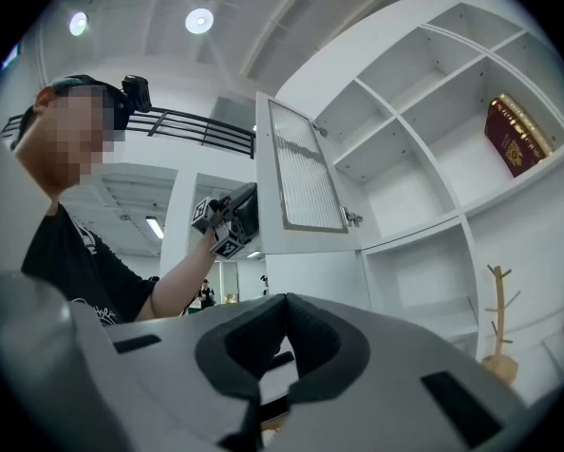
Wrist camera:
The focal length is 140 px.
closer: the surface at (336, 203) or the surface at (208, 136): surface at (336, 203)
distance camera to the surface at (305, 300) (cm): 9.2
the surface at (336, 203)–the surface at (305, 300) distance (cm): 35.3
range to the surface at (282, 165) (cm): 33.8
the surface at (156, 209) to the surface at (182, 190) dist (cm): 177.2
